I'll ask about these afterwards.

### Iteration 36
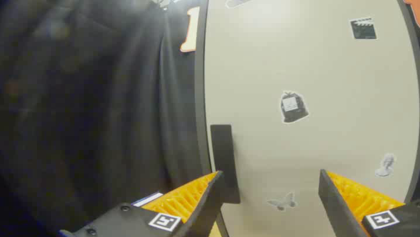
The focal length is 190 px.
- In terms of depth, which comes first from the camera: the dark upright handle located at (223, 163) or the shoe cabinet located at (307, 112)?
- the shoe cabinet
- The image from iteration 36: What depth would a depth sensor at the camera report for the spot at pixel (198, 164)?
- 879 millimeters

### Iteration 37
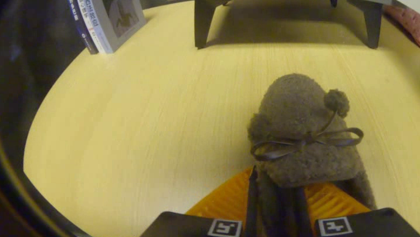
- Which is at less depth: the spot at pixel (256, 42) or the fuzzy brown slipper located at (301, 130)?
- the fuzzy brown slipper located at (301, 130)
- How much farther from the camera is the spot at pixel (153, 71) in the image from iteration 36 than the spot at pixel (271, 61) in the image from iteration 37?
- 680 millimeters

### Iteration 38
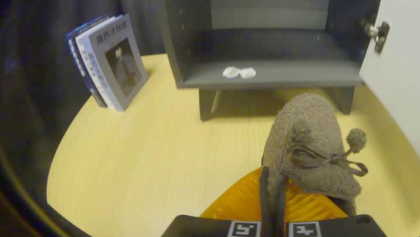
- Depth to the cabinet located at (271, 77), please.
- 312 millimeters
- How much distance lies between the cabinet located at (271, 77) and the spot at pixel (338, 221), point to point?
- 293 millimeters

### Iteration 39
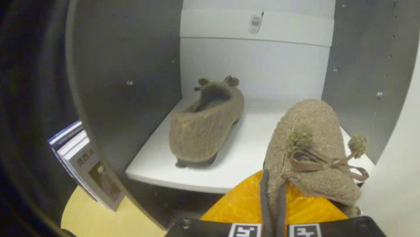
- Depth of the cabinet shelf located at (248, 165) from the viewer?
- 236 millimeters
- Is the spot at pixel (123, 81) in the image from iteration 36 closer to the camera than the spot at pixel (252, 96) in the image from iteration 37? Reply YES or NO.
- NO
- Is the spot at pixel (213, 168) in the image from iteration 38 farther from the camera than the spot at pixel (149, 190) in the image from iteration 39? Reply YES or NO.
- YES
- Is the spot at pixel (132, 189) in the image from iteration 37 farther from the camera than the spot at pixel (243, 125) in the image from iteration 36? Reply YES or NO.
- NO
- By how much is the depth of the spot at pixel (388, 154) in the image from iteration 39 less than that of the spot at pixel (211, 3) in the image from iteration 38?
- 311 millimeters
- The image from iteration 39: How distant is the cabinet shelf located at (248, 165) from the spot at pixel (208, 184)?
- 60 millimeters
